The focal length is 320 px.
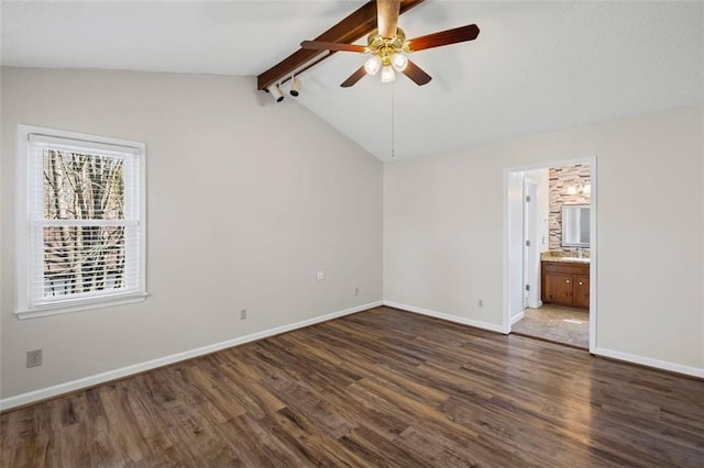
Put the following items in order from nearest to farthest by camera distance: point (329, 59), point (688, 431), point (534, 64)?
point (688, 431) < point (534, 64) < point (329, 59)

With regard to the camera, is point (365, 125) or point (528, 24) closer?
point (528, 24)

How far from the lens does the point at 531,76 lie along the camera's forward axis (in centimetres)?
300

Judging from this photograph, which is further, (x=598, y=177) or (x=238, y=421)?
(x=598, y=177)

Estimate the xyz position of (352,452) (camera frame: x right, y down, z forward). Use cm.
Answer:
(0, 138, 202)

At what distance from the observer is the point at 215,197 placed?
3600 mm

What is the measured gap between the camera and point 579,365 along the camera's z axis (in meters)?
3.24

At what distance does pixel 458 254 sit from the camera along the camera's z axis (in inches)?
184

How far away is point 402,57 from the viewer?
2.34 metres

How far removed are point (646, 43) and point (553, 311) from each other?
406 cm

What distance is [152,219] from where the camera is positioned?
3.16 metres

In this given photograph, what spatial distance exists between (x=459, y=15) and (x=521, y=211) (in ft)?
10.0

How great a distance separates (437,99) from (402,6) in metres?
1.35

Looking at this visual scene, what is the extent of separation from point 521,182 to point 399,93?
2294mm

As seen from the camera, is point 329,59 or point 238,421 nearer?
point 238,421

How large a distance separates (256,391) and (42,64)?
3.15 m

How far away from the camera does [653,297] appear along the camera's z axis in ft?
10.4

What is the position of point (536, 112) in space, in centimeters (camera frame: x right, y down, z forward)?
(202, -133, 351)

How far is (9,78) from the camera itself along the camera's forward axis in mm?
2443

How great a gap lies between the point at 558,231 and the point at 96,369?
23.1 ft

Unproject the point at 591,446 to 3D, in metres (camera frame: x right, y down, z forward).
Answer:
(1.54, 1.37, 2.05)

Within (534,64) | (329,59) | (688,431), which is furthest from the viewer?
(329,59)

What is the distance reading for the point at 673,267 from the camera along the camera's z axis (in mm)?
3068
